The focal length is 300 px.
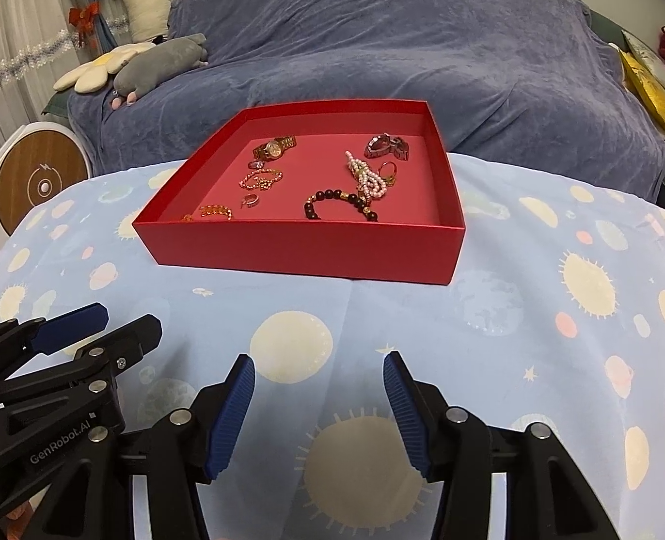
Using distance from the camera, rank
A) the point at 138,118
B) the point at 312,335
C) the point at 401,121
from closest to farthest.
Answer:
1. the point at 312,335
2. the point at 401,121
3. the point at 138,118

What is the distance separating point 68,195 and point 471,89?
921 mm

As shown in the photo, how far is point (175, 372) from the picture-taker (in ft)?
0.543

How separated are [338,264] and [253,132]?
10.93 inches

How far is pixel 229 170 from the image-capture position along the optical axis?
327 mm

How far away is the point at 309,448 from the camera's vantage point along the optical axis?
0.440 feet

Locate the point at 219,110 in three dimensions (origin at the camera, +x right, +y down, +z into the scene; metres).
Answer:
(-0.324, -0.471, 0.738)

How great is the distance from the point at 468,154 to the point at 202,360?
757 millimetres

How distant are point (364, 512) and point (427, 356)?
95mm

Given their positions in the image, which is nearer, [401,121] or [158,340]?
[158,340]

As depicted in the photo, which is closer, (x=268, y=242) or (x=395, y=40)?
(x=268, y=242)

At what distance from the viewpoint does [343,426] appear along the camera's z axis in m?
0.141

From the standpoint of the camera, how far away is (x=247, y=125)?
1.187 ft

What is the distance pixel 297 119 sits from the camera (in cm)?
35.1

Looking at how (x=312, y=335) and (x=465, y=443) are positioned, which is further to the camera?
(x=312, y=335)

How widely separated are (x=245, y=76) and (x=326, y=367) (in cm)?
89.0

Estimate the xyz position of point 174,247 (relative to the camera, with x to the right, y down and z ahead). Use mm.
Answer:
(-123, -18, 210)

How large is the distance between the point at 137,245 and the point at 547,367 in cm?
36.2

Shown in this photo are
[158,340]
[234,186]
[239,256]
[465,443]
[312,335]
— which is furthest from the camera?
[234,186]

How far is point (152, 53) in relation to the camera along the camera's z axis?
78.2 centimetres

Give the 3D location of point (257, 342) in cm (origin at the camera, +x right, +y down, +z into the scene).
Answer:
(-4.7, 4.5, 17.9)

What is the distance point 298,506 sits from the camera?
0.371 feet

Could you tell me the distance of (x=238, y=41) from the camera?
960 mm
